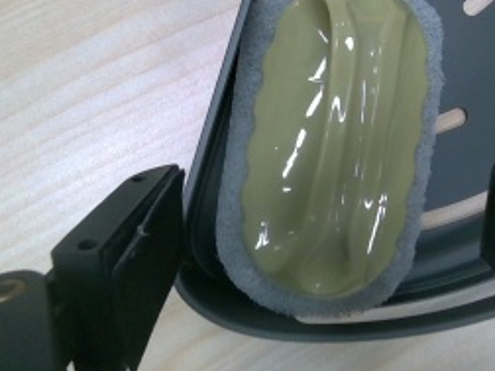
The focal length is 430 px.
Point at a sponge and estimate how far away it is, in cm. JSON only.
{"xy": [332, 134], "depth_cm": 14.4}
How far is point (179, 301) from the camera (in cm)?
18.5
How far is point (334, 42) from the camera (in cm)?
14.5
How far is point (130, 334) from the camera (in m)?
0.07
